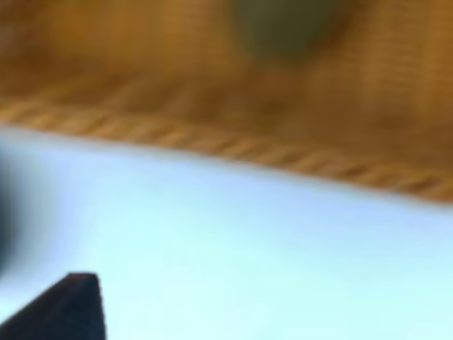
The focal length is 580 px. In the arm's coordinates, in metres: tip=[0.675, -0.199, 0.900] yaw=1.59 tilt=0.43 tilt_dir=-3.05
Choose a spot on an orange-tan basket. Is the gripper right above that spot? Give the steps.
Orange-tan basket: pixel (448, 95)
Spot straight below the gripper: (291, 216)
Gap right in the picture ≈ 0.078 m
Gap up in the picture ≈ 0.061 m
Picture right, in the arm's axes = (cos(yaw), sin(yaw)) = (cos(1.59), sin(1.59)) = (-0.019, 1.000)
Picture up, in the arm's axes = (-sin(yaw), cos(yaw)) = (-1.000, -0.019)
Move = gap right × picture right + gap up × picture up = 0.078 × (-0.019, 1.000) + 0.061 × (-1.000, -0.019) = (-0.062, 0.077) m
Goal = tip + move = (0.675, -0.199) + (-0.062, 0.077) = (0.613, -0.122) m
Distance to move = √((-0.062)² + 0.077²) = 0.099 m
Lined up (within 0.02 m)? 0.099 ≥ 0.02, so no
